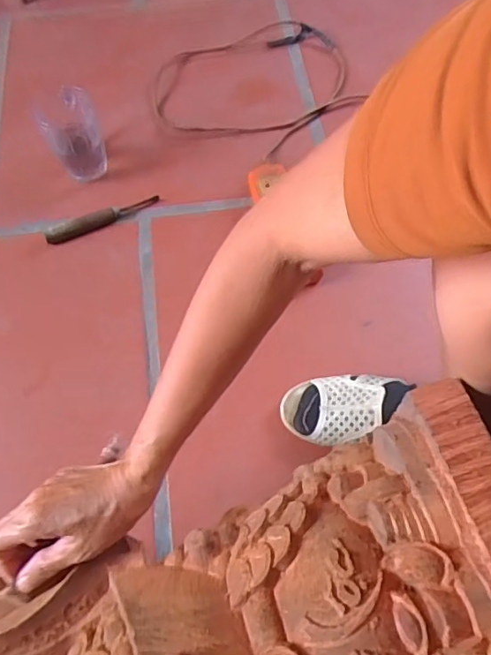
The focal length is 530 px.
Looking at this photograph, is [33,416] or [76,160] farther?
[76,160]

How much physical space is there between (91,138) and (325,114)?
37.4 cm

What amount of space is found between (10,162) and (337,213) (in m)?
0.76

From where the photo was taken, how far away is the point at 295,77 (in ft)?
2.98

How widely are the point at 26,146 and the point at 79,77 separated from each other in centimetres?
16.0

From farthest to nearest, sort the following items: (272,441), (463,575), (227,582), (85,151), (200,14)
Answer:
(200,14), (85,151), (272,441), (227,582), (463,575)

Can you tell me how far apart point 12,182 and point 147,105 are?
24.9 cm

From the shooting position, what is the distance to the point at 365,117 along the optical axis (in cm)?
24.5

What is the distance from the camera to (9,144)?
86.9 cm

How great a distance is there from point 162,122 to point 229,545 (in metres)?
0.68

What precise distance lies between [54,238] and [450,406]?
0.58 metres

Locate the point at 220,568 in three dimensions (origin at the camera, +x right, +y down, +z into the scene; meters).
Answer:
(-0.019, 0.184, 0.399)

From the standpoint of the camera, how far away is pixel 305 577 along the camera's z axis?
14.36 inches

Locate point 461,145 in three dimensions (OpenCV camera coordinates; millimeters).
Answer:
(78, -66, 189)

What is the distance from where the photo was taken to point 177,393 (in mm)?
383

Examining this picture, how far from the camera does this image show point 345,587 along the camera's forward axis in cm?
35.0

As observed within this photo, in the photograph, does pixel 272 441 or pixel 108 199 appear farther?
pixel 108 199

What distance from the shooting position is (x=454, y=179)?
0.646 feet

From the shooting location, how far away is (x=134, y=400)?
660mm

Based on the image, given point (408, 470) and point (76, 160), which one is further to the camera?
point (76, 160)

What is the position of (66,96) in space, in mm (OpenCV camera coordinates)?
(-252, -325, 755)

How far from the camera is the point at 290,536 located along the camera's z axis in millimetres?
384

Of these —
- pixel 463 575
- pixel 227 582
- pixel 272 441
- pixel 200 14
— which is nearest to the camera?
pixel 463 575
